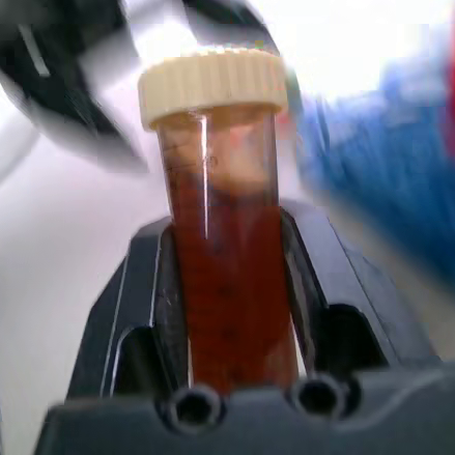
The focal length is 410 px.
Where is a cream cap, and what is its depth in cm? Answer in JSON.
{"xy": [211, 77], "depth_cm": 7.7}
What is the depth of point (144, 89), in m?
0.085
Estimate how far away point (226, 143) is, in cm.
7.9
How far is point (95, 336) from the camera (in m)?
0.062
